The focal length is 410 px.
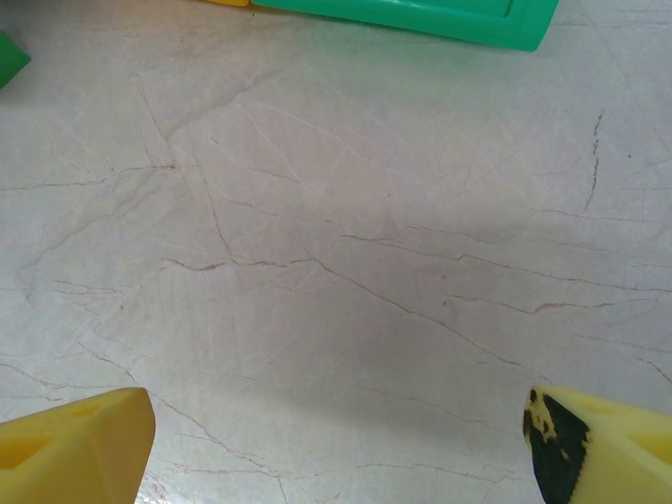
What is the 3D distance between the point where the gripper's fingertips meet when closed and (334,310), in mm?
78

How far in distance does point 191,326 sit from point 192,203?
5.6 centimetres

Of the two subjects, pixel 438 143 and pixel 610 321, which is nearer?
pixel 610 321

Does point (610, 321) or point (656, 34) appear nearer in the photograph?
point (610, 321)

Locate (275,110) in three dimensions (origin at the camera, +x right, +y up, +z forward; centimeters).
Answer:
(-2.6, 6.7, 19.5)

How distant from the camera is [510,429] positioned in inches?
5.96

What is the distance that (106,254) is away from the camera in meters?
0.190

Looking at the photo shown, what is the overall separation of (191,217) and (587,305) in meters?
0.169

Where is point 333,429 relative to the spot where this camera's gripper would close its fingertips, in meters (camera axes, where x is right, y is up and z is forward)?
(-0.001, -0.033, 0.067)

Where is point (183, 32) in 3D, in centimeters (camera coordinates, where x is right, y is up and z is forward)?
(-7.7, 11.5, 21.2)

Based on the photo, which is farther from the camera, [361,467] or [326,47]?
[326,47]

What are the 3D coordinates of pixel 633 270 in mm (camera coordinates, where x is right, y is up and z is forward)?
(117, -7, 158)

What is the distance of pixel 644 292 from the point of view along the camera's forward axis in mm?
156

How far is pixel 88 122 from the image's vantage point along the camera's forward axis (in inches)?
8.17

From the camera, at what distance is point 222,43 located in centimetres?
20.7

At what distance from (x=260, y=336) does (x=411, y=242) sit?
74 mm

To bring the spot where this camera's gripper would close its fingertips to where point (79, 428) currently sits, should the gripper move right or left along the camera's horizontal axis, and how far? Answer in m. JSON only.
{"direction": "left", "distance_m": 0.045}

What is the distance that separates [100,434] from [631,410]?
0.098 metres

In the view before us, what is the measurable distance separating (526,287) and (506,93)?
8.6cm

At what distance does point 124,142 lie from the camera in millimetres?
202

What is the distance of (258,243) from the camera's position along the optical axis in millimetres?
181

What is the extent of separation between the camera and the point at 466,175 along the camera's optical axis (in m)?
0.175

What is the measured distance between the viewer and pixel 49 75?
0.714 ft

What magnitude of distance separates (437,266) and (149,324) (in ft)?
0.412

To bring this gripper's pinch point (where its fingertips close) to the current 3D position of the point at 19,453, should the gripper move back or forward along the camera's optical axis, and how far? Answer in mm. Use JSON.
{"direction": "back", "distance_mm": 22}
